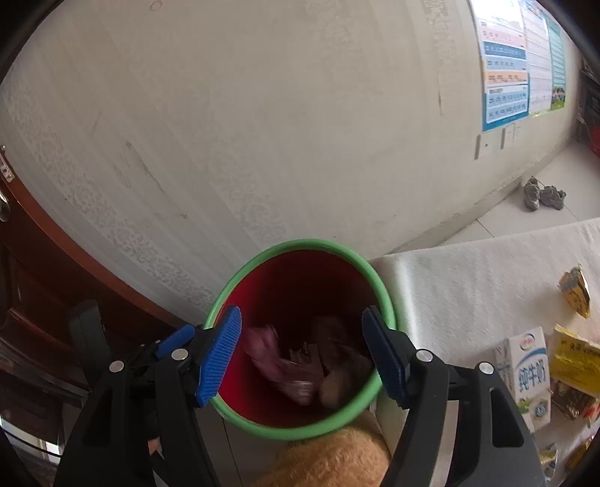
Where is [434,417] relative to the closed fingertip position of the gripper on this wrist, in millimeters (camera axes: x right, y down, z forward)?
(36, 10, -86)

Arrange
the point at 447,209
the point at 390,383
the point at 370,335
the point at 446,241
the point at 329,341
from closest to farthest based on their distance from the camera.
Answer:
the point at 390,383 → the point at 370,335 → the point at 329,341 → the point at 447,209 → the point at 446,241

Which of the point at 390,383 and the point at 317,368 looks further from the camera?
the point at 317,368

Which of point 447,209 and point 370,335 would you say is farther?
point 447,209

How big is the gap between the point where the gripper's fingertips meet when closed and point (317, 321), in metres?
0.302

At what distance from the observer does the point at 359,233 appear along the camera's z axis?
1.914 feet

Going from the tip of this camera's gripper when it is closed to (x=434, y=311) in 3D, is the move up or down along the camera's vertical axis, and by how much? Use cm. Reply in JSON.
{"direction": "down", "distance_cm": 2.9}

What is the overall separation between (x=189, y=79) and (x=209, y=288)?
479mm

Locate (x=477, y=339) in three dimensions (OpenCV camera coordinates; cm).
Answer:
(19.2, 9.4, 18.1)

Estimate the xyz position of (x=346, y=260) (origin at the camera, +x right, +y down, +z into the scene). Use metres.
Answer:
(0.053, 0.009, 0.263)

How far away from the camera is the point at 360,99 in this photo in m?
0.334

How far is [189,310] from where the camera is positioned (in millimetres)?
597

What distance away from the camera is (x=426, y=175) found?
0.507 meters

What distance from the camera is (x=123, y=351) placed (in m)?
0.392

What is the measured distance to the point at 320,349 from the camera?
0.393m

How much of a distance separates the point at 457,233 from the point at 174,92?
0.942m

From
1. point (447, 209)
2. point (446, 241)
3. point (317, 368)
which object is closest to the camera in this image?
point (317, 368)

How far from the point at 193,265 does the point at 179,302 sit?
15.5 cm

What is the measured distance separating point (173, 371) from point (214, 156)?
14.02 inches

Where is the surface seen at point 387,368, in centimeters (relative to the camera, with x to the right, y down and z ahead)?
(3.4, 4.6, 7.8)

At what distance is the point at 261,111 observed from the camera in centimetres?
31.2

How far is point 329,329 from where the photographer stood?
1.317 feet

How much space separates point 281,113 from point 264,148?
2.69 inches

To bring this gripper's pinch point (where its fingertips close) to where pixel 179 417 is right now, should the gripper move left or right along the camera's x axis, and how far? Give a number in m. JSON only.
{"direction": "left", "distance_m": 0.034}

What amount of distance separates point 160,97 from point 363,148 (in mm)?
376

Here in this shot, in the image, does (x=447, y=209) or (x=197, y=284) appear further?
(x=447, y=209)

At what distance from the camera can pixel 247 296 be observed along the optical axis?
34.4cm
